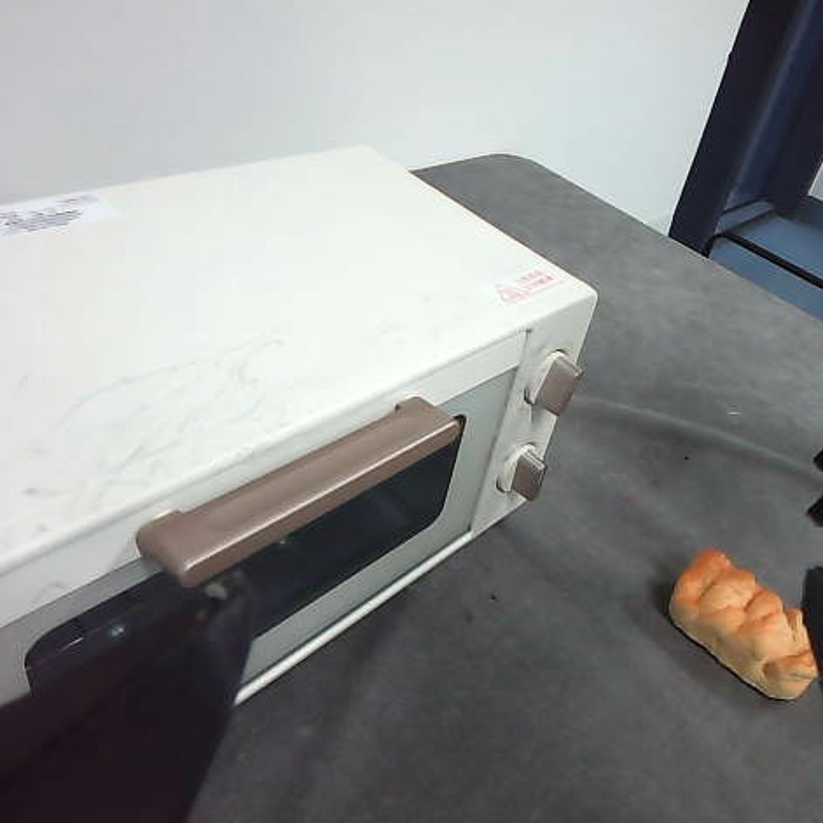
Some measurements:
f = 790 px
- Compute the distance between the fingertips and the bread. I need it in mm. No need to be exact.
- 431mm
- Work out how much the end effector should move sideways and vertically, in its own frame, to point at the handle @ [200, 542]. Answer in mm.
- left by 115mm; down by 69mm
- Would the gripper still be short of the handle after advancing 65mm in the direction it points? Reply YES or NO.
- YES
